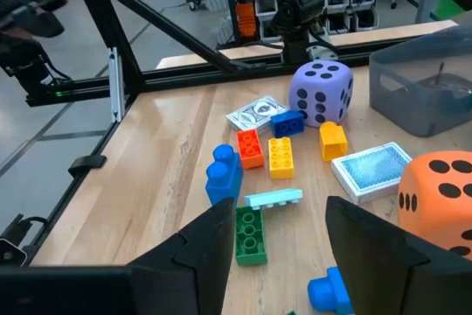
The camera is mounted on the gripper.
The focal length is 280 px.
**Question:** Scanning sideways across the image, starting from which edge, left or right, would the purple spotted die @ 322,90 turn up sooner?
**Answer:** right

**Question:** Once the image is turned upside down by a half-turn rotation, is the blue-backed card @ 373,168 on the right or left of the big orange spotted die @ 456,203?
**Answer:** right

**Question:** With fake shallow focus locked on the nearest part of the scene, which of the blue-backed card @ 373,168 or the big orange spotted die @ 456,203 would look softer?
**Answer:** the blue-backed card

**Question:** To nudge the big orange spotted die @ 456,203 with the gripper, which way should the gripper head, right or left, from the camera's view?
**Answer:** right

